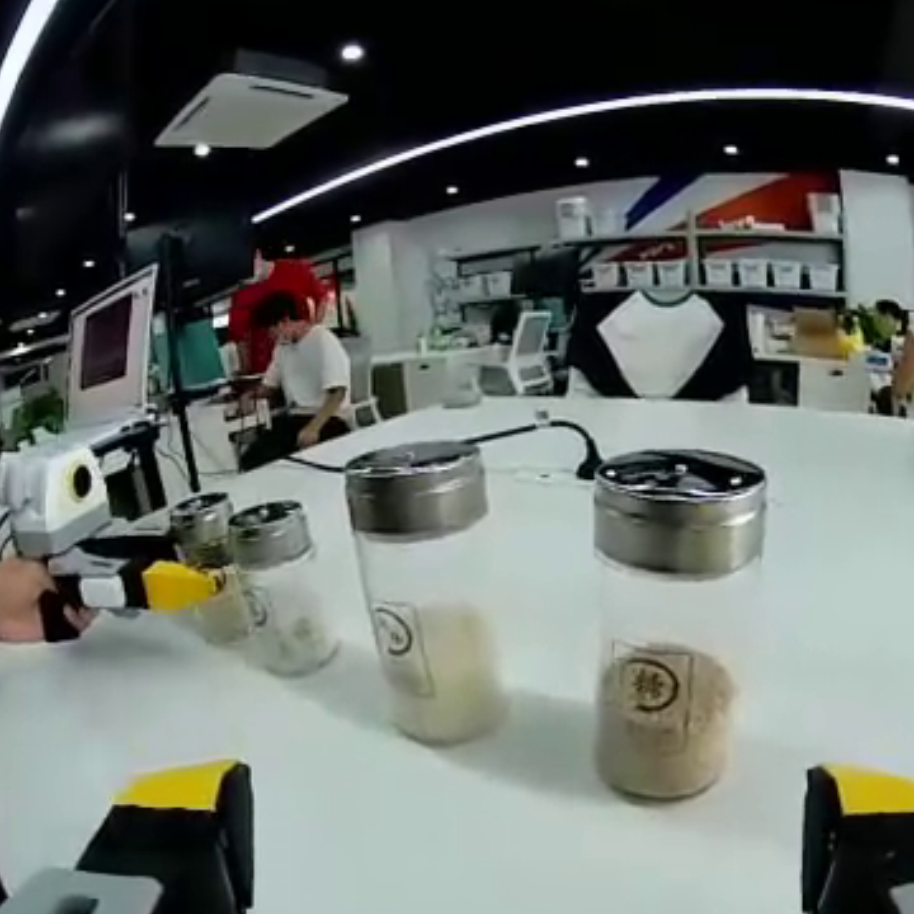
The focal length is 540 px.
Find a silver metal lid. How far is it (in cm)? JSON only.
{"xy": [676, 509], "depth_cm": 13.7}
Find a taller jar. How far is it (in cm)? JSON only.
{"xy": [417, 496], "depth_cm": 18.1}
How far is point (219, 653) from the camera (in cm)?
29.1
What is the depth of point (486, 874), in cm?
15.6
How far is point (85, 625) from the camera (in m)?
0.270
